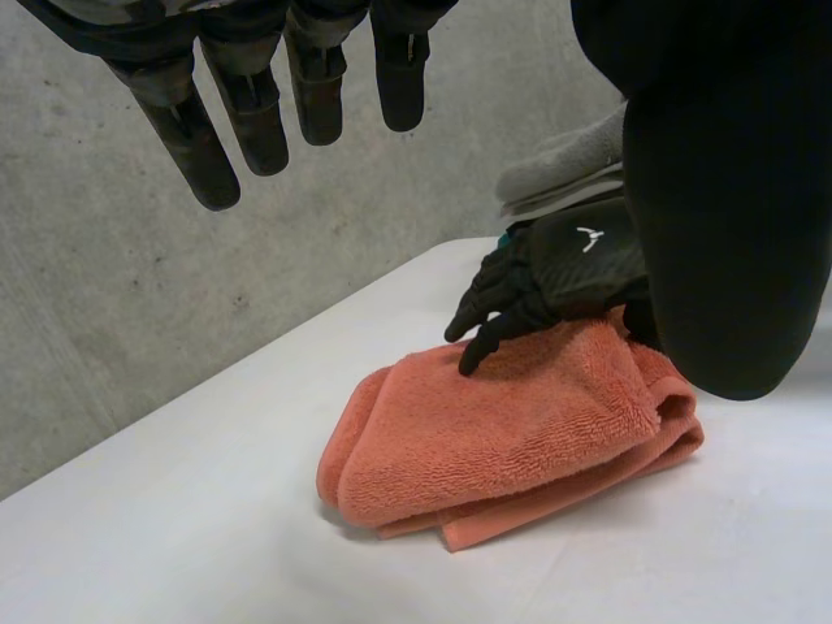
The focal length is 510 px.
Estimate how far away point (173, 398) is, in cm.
65.4
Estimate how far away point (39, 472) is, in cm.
55.5
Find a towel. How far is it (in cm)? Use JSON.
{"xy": [520, 429], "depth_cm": 28.8}
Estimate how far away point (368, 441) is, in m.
0.332
